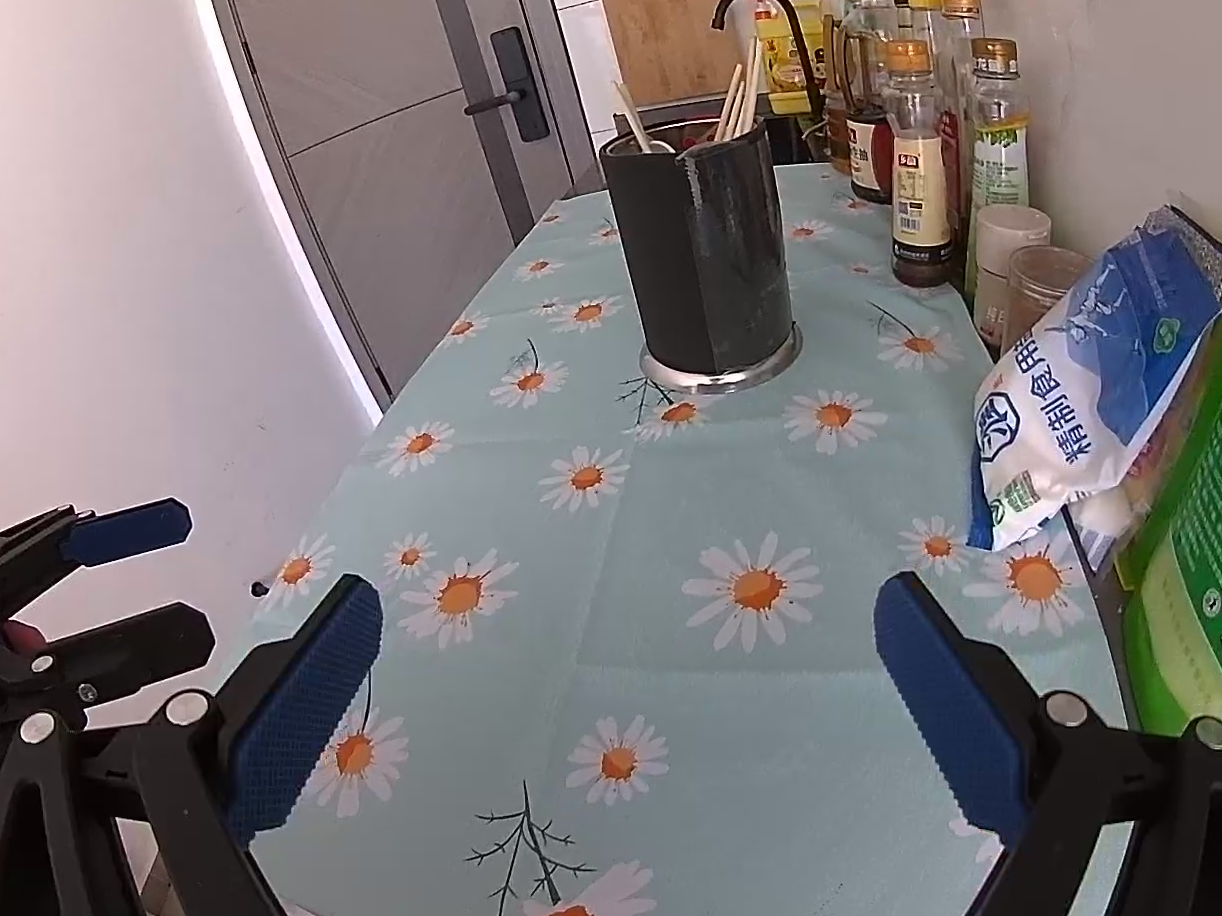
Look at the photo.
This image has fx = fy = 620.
**Question:** how wide would u say the dark cup at column 694, row 216 is
A rough figure will do. Reply in plain English.
**Answer:** The real width of the dark cup at column 694, row 216 is roughly 10 cm.

**Question:** depth of the salt bag at column 1072, row 401
A rough figure will do. Reply in plain English.
**Answer:** The camera sees the salt bag at column 1072, row 401 at a depth of 24 cm.

**Question:** In this picture, how far from the camera is the dark cup at column 694, row 216? A rough figure will do. Reply in plain English.
**Answer:** The range from the camera to the dark cup at column 694, row 216 is 35 cm.

